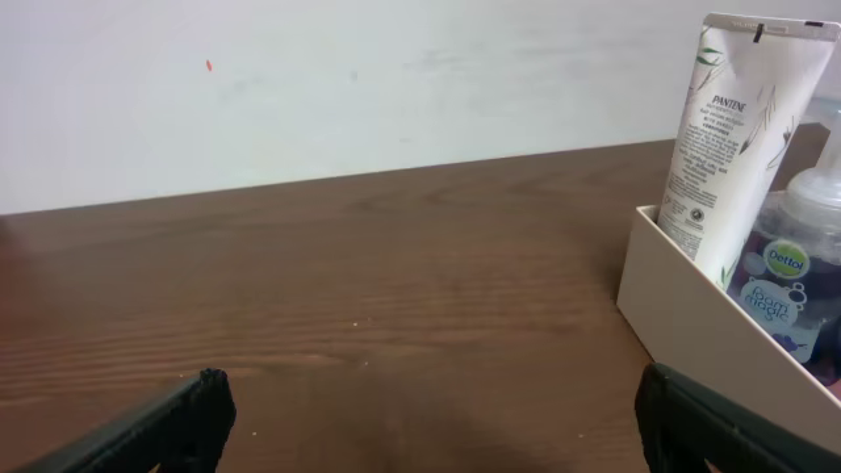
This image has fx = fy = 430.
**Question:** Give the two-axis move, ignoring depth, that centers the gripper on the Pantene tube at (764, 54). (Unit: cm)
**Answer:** right by 16.1 centimetres; up by 6.2 centimetres

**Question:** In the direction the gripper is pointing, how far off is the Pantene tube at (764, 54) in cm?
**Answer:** 14.7 centimetres

